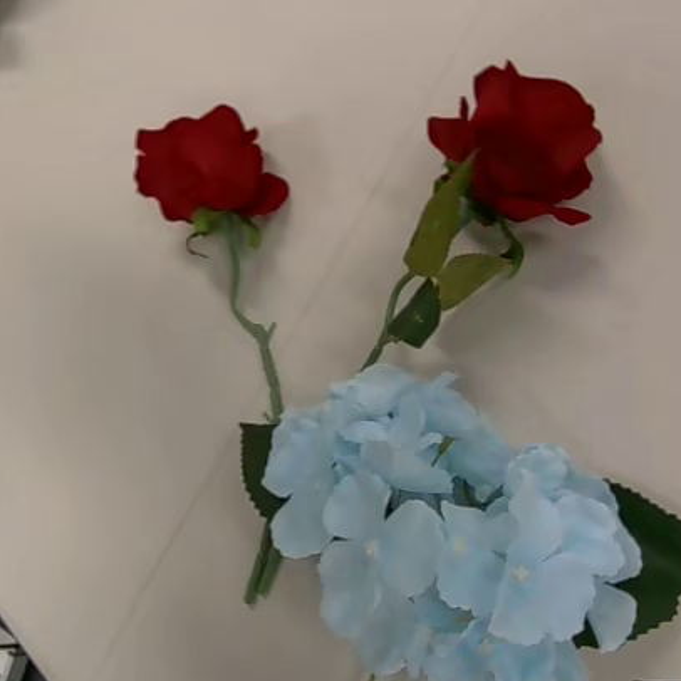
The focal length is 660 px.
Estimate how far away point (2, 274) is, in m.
0.560
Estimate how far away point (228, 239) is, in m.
0.440
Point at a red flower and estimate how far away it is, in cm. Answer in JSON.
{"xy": [529, 146], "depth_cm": 29.3}
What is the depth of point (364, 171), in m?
0.406
